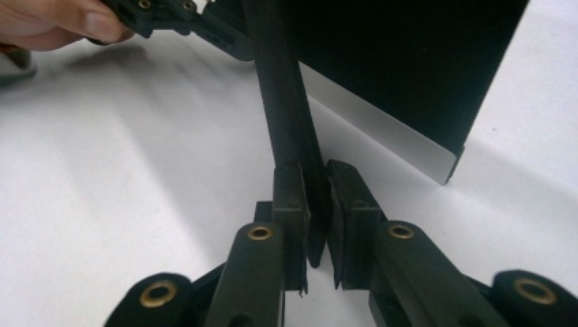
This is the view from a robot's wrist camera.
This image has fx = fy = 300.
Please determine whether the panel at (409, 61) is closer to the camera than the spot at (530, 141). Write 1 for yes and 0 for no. 1
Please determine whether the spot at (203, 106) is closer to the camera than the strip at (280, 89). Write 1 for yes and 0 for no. 0
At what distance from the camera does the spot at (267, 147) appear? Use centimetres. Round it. Around 17 centimetres.
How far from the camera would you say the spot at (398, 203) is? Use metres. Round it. I'd say 0.14 metres.
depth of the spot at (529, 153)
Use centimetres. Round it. The spot at (529, 153) sits about 15 centimetres away.
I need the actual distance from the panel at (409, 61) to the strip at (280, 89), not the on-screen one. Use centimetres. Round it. I get 6 centimetres.
